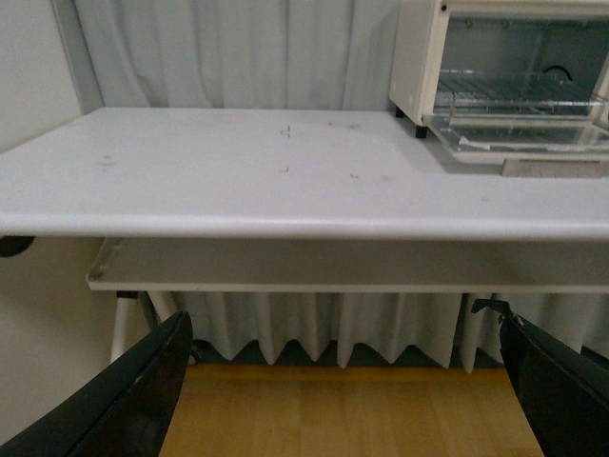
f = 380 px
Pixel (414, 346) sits 41.7 inches from the camera.
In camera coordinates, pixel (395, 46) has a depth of 27.5 inches.
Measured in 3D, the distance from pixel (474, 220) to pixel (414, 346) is 29.2 inches.
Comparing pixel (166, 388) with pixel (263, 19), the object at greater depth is pixel (263, 19).
